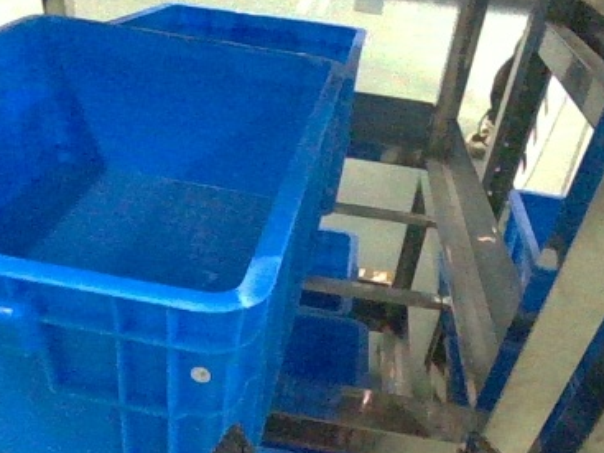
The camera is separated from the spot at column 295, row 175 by 41.7 centimetres.
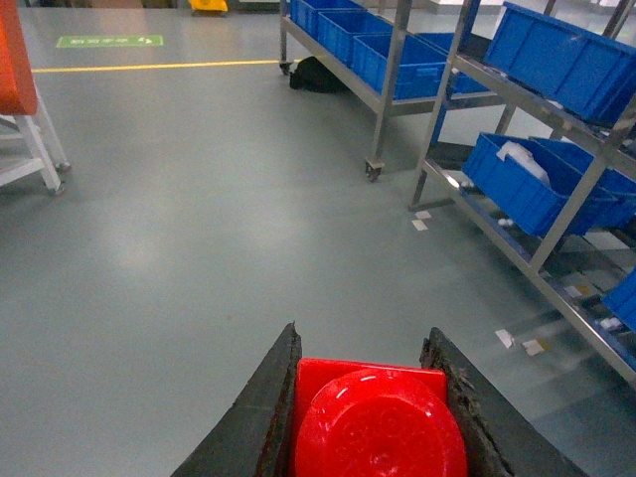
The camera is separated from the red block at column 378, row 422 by 6.8 centimetres.
